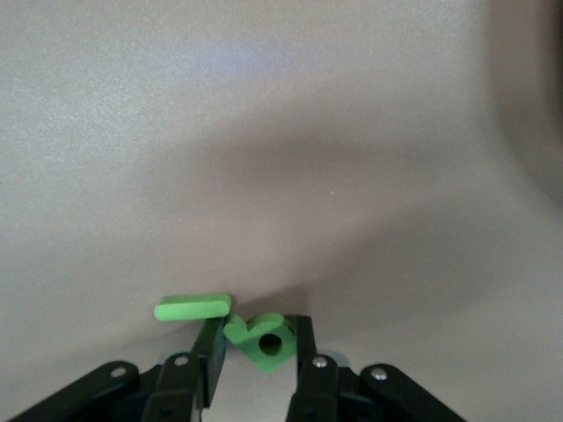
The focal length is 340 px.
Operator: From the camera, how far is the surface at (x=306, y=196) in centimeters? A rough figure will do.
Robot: Approx. 15 cm
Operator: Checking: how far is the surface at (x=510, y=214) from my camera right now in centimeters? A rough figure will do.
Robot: Approx. 16 cm
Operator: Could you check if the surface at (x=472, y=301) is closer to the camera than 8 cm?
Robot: No
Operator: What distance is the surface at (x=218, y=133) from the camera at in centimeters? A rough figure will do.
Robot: Approx. 14 cm
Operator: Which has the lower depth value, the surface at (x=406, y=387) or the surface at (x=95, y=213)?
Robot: The surface at (x=406, y=387)
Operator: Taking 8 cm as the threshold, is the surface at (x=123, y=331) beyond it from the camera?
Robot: Yes
